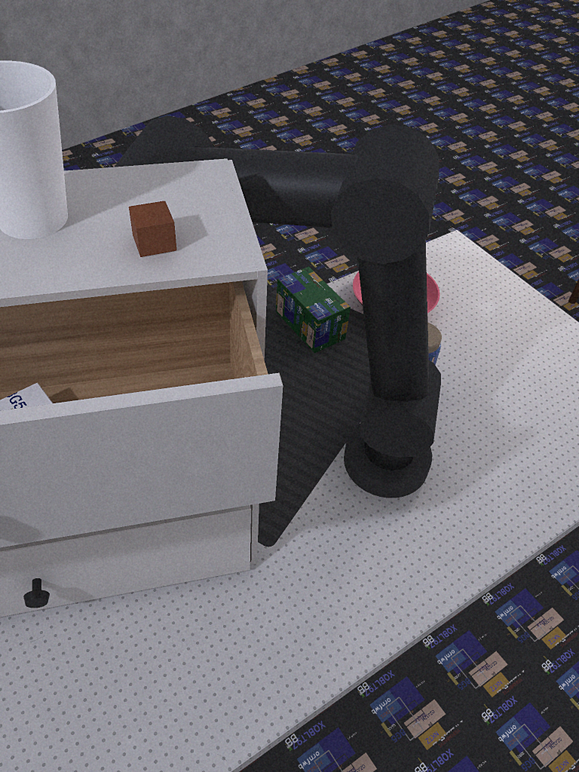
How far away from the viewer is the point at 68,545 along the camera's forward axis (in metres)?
0.749

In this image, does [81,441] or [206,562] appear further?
[206,562]

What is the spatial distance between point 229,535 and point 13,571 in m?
0.241

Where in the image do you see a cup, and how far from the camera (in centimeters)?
[30,153], 49.2 centimeters

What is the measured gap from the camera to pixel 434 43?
4252 mm

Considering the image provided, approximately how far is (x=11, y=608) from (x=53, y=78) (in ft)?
2.000

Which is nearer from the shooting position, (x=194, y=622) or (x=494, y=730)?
(x=194, y=622)

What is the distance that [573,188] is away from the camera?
3.243 meters

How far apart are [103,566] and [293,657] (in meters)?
0.252

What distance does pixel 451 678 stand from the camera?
1724 mm

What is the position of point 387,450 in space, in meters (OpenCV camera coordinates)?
(0.131, 0.086, 0.919)

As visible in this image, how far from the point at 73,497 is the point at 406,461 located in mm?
560

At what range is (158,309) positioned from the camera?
61.6 cm

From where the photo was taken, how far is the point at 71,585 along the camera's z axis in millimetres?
816

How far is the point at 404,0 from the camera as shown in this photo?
4200mm

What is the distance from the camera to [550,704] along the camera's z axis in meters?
1.696

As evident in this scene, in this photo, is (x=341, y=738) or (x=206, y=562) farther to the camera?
(x=341, y=738)

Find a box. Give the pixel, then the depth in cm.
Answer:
[312, 309], 112.7 cm

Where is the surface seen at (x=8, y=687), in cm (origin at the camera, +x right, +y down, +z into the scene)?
(-32.2, 34.7, 79.1)
